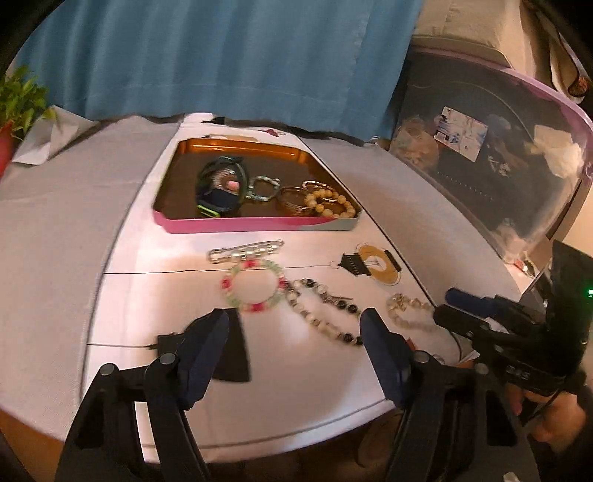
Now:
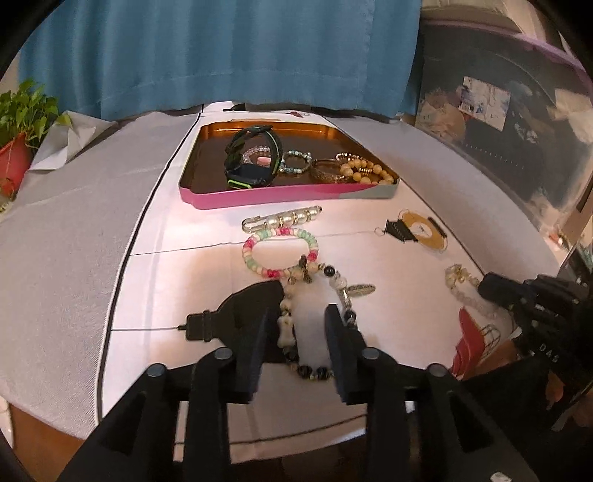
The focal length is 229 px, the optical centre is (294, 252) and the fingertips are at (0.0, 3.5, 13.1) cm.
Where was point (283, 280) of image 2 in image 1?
[242, 309]
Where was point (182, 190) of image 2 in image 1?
[155, 212]
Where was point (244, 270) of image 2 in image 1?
[209, 297]
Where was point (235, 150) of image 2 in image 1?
[206, 176]
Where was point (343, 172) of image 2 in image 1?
[307, 203]
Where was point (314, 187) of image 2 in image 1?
[277, 219]
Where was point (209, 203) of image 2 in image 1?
[180, 229]
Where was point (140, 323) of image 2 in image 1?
[116, 339]
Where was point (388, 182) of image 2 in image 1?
[350, 214]
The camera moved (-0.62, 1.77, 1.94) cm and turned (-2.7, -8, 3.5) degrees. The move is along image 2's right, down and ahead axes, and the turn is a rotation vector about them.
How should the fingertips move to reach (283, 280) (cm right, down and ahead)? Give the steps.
In image 1: (242, 309)
Lens distortion: too large to triangulate
Estimated depth ≈ 15.1 cm
Right of the camera = (x - centre x) * depth / focal length = (283 - 294) * 15.1 / 229 = -0.7 cm
Down from the camera = (y - centre y) * depth / focal length = (280 - 252) * 15.1 / 229 = 1.8 cm
Offset = (right, down, depth) - fingertips = (-0.7, 1.8, 15.1) - (0.0, 3.5, 13.1) = (-0.7, -1.7, 2.0) cm
Between the fingers? no
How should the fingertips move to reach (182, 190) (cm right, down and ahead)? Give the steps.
In image 1: (155, 212)
Lens distortion: too large to triangulate
Estimated depth ≈ 19.4 cm
Right of the camera ≈ -10.8 cm
Down from the camera ≈ -5.9 cm
Offset = (right, down, depth) - fingertips = (-10.8, -5.9, 19.4) - (0.0, 3.5, 13.1) = (-10.8, -9.4, 6.3) cm
Between the fingers? no
